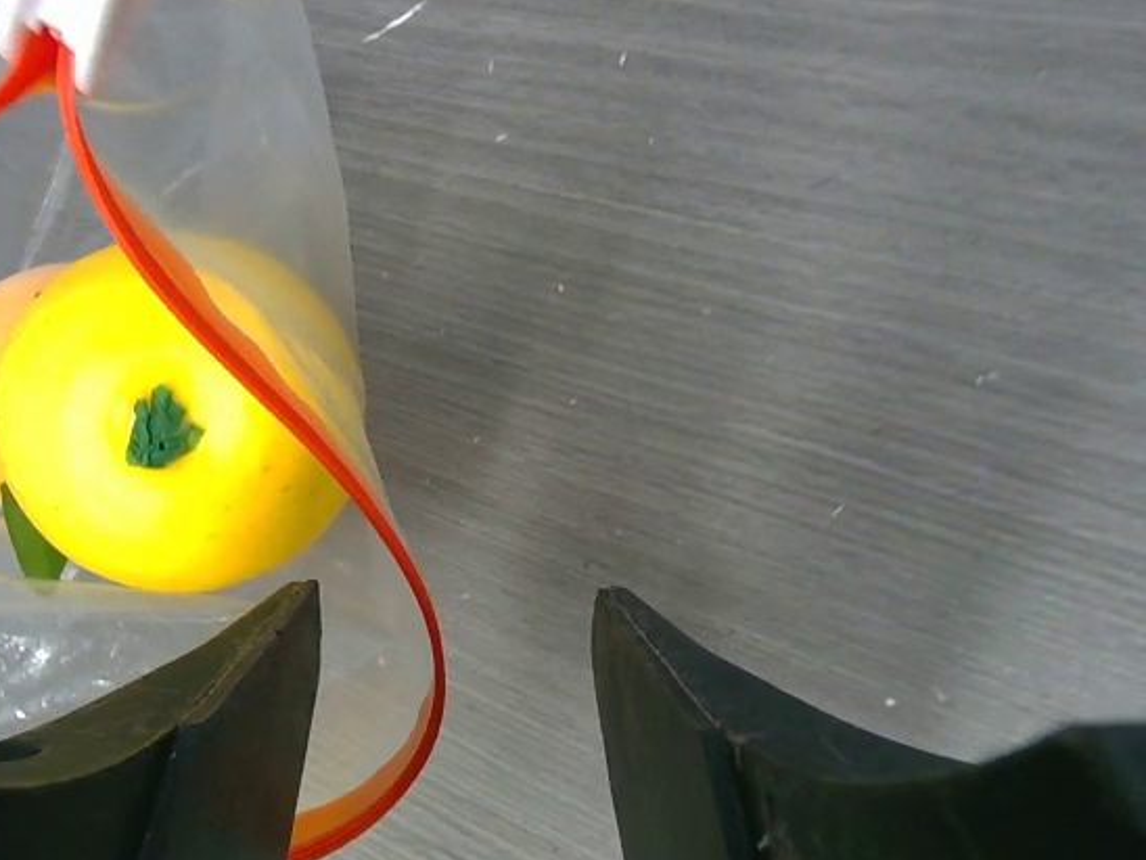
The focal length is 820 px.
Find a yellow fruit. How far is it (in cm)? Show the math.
Pixel: (222, 501)
Opposite edges: (19, 327), (252, 575)
Size in pixels = sqrt((252 - 19)^2 + (575 - 327)^2) = 340 px
Real size: about 6.9 cm
Depth = focal length * real size / size in pixels = 820 * 6.9 / 340 = 16.6 cm
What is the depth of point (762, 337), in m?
0.227
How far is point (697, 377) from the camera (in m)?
0.233
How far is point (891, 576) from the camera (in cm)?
21.2
